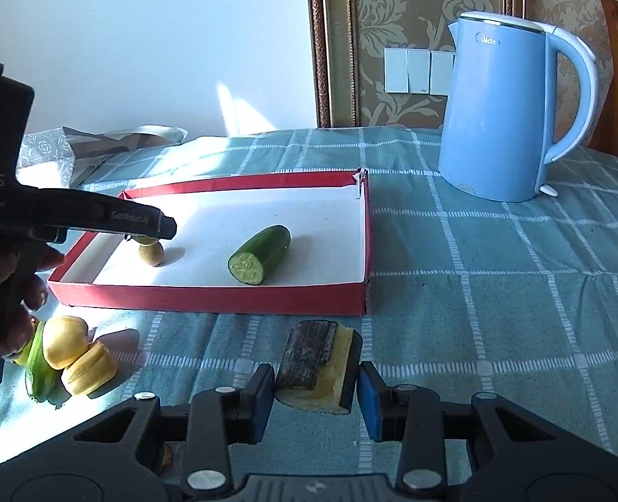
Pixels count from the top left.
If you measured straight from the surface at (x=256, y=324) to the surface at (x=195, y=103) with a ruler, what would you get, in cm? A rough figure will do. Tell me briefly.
About 66 cm, straight-line.
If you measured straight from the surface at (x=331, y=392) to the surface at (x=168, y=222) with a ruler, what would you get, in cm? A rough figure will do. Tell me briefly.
About 17 cm, straight-line.
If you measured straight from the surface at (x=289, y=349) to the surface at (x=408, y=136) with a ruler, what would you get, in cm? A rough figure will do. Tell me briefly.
About 53 cm, straight-line.
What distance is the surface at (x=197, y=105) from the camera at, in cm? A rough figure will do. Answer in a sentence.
It's 77 cm away.
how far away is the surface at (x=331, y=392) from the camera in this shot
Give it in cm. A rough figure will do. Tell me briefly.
About 12 cm from the camera.
